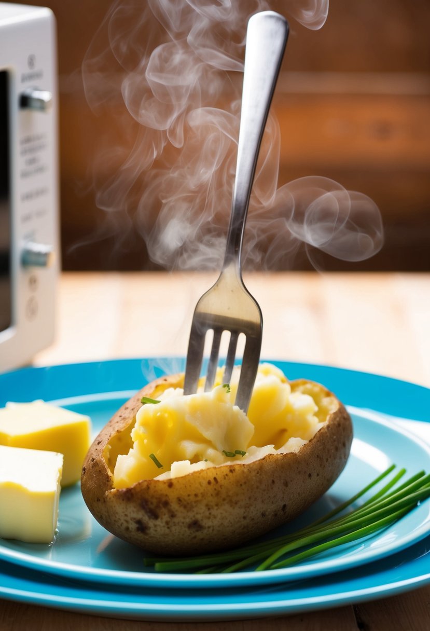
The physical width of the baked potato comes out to 7.5 centimeters.
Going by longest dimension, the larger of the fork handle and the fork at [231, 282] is the fork.
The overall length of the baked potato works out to 11.7 centimeters.
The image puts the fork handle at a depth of 56.1 centimeters.
